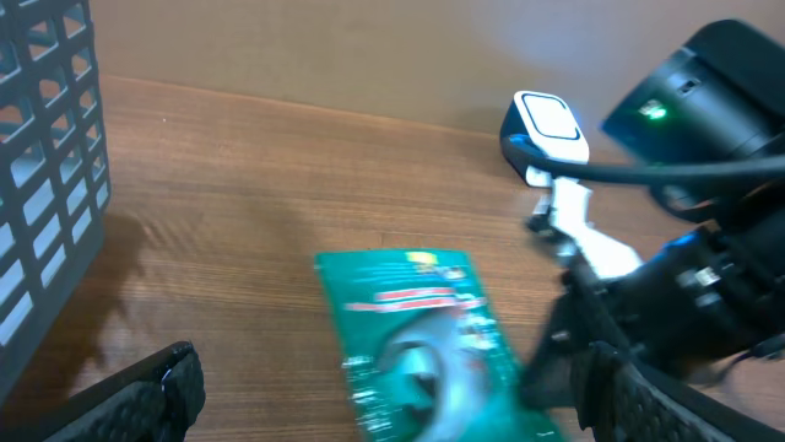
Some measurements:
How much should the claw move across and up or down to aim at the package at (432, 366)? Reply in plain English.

The lateral and vertical move bringing the gripper in line with the package at (432, 366) is 2.6 cm right and 12.8 cm down.

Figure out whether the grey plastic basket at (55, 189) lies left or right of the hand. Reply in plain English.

Compared with the jaws, the grey plastic basket at (55, 189) is off to the left.

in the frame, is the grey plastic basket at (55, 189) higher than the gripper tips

Yes.

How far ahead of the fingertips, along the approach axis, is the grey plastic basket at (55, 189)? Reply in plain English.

The fingertips would come level with the grey plastic basket at (55, 189) after a forward move of 14.3 cm.

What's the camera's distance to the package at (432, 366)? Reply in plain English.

The package at (432, 366) sits 26.1 cm from the camera.

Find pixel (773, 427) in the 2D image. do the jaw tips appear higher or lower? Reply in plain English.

In the 2D image, the jaw tips appear higher than pixel (773, 427).

